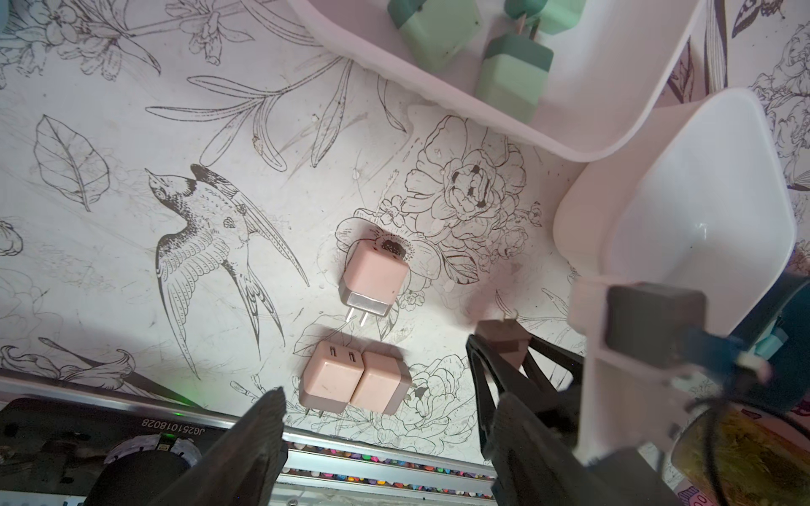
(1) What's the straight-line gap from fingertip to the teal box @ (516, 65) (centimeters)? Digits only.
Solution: 20.5
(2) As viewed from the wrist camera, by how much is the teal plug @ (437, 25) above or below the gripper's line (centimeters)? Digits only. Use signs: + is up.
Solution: +12.3
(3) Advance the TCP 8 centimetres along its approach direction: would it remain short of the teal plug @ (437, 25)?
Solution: Yes
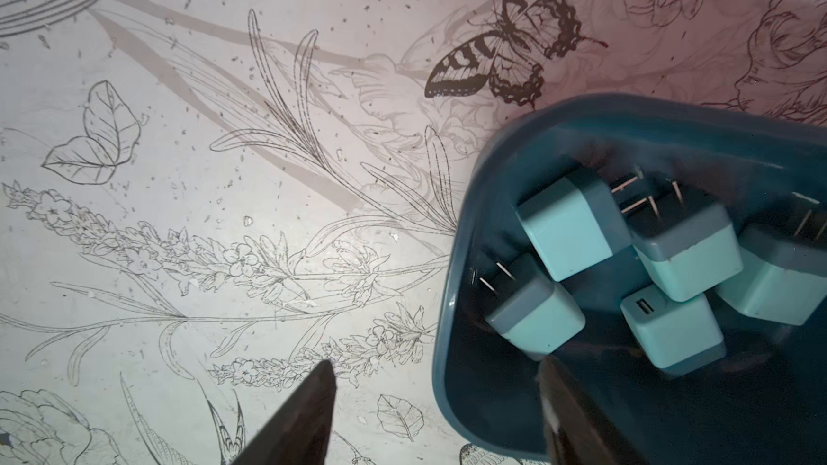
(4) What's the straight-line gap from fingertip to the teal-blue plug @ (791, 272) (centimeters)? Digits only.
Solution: 20.2
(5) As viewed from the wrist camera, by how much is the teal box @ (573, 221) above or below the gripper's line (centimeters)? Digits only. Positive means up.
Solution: +0.7
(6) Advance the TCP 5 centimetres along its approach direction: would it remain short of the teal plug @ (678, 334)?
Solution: Yes
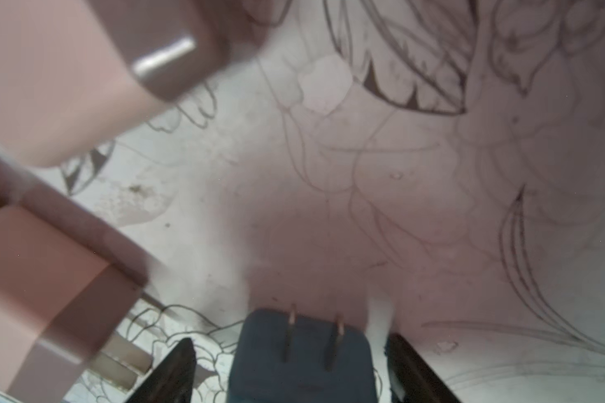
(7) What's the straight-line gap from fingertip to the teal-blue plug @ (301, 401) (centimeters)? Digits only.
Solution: 2.5
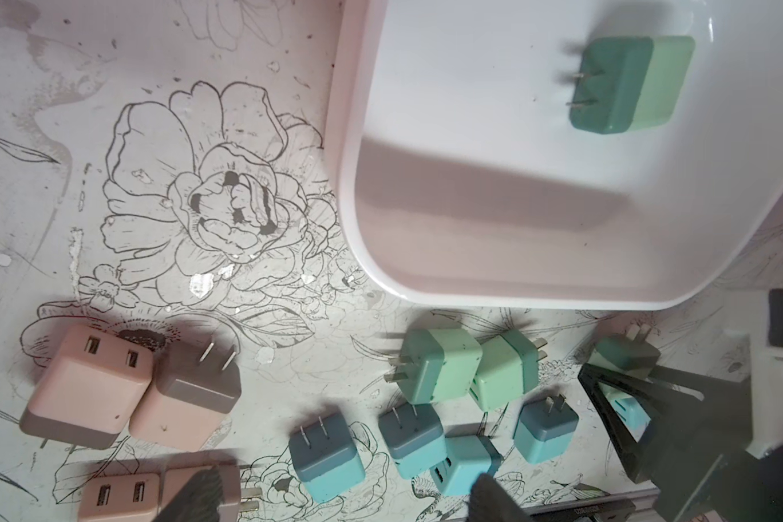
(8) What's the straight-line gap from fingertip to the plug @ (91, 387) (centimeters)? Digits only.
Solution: 13.9
